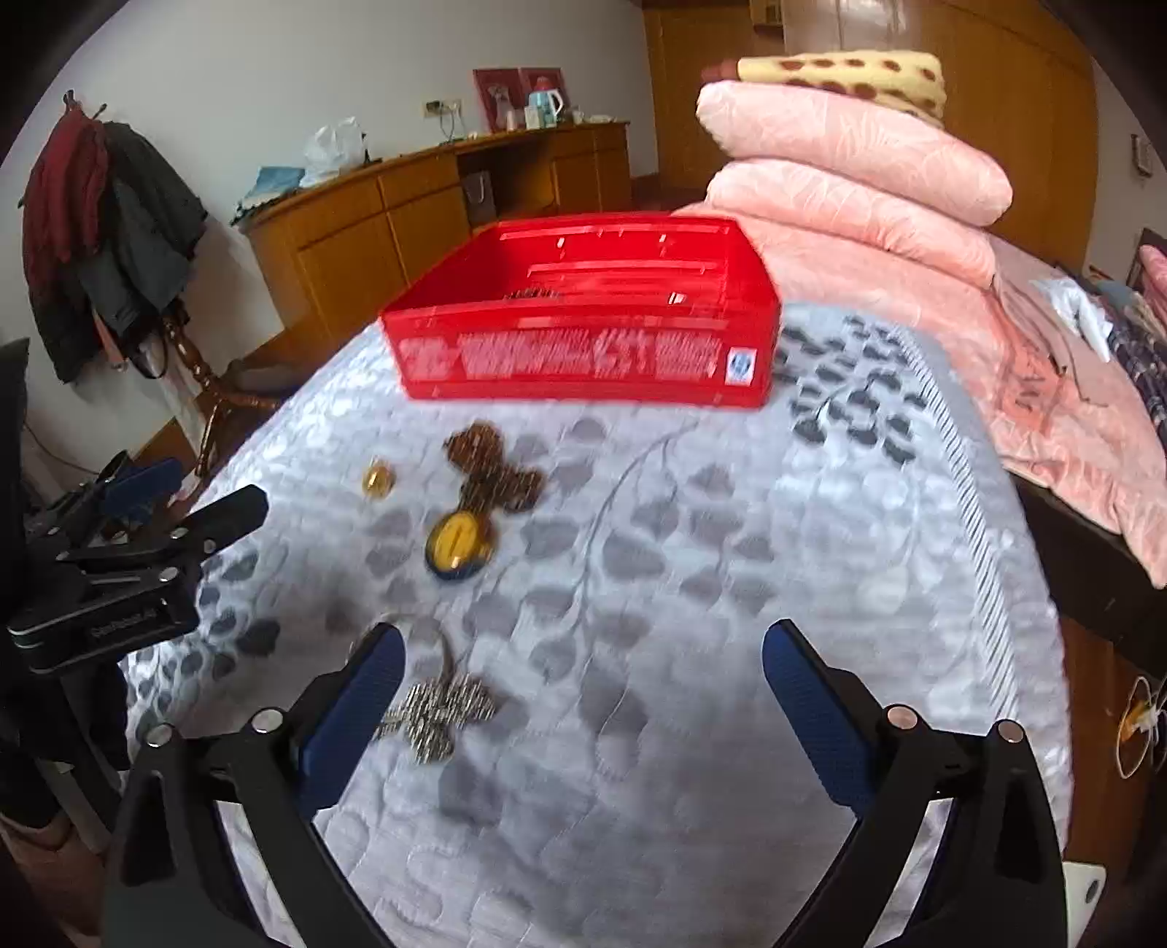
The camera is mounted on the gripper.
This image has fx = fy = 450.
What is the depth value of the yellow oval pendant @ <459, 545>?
Roughly 19.8 cm.
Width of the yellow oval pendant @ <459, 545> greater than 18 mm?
yes
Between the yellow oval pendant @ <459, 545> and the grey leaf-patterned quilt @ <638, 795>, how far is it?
13.0 cm or so.
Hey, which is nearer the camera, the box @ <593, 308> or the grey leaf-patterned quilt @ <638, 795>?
The grey leaf-patterned quilt.
